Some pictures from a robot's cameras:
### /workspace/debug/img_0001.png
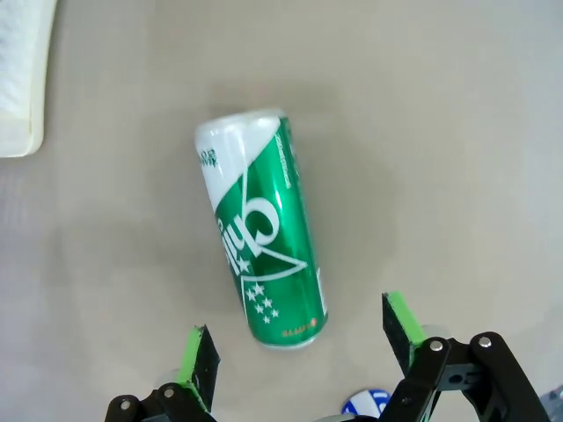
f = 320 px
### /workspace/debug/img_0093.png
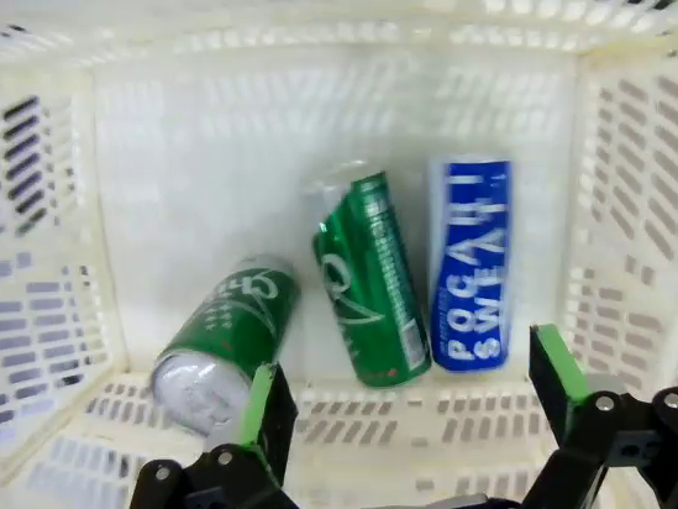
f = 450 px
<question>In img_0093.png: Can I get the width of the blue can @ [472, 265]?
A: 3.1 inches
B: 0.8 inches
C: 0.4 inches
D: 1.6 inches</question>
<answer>D: 1.6 inches</answer>
